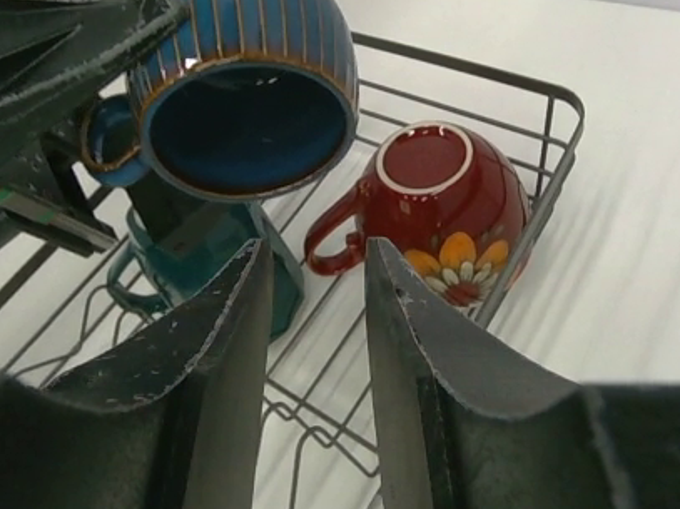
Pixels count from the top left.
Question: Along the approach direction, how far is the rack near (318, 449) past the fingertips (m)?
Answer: 0.038

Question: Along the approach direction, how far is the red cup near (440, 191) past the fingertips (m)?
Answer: 0.137

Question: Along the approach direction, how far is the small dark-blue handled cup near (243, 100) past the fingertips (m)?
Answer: 0.112

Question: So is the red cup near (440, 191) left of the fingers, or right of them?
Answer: right

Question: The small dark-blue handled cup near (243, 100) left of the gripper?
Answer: yes

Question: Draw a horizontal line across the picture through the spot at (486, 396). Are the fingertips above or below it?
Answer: above

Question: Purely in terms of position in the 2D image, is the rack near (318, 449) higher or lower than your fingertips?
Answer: lower

